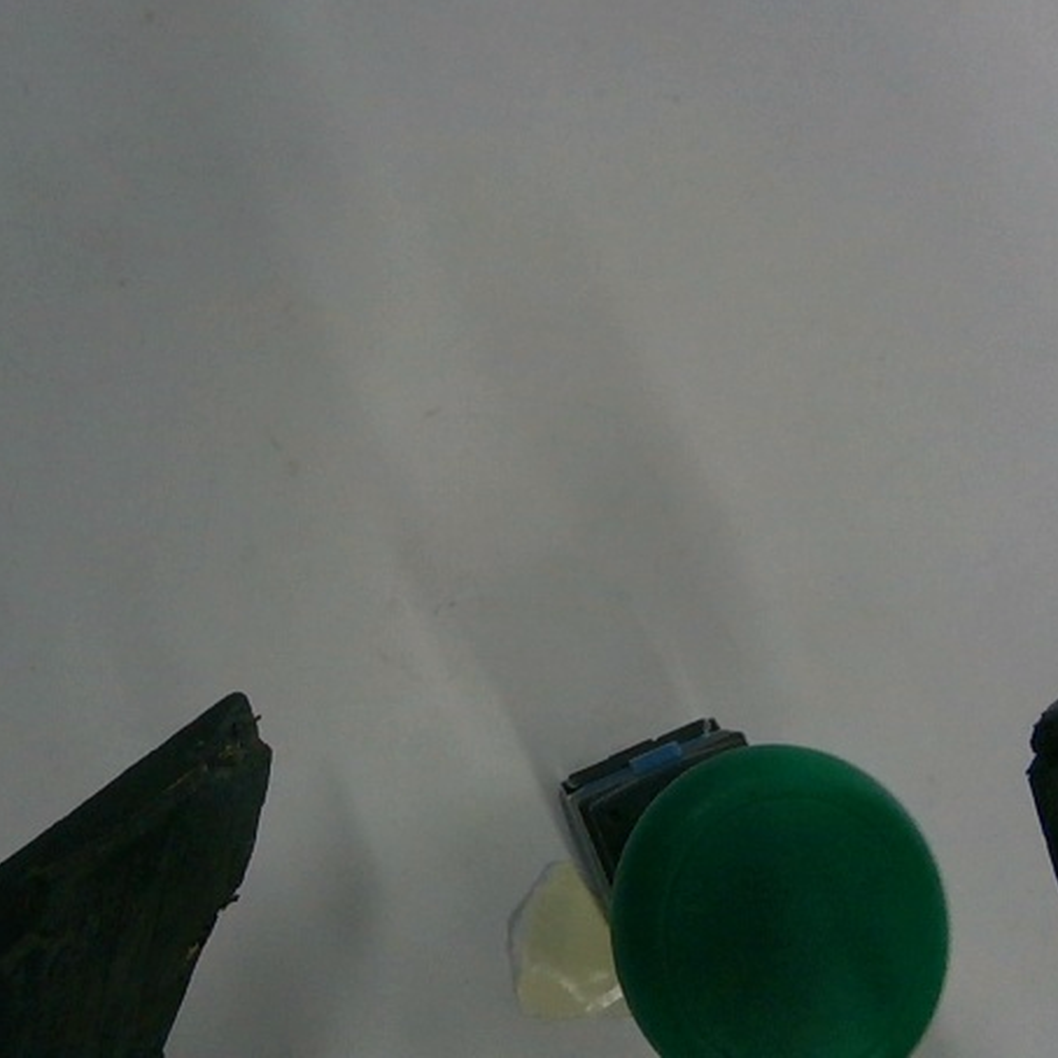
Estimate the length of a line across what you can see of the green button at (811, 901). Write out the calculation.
Real span ≈ 3.6 cm
Opposite edges: (611, 901), (944, 901)
Apparent span = 944 - 611 = 333 px
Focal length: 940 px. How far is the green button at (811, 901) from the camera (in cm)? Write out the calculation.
Distance = focal length · real span / apparent span = 940 · 3.6 / 333 = 10.2 cm
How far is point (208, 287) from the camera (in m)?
0.194
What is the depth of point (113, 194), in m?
0.196
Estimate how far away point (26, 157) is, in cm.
19.6
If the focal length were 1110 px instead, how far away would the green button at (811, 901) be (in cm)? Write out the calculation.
Distance = focal length · real span / apparent span = 1110 · 3.6 / 333 = 12.0 cm
